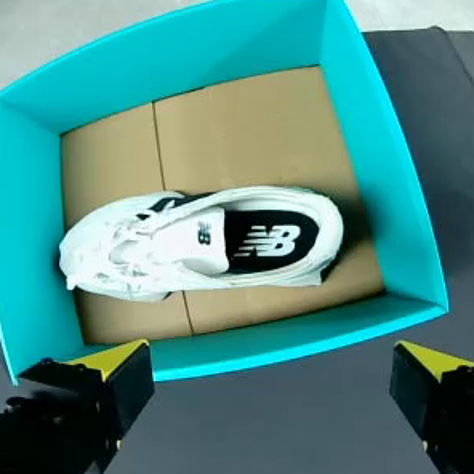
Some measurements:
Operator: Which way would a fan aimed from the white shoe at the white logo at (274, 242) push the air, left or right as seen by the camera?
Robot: right
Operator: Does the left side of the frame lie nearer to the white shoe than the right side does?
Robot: yes
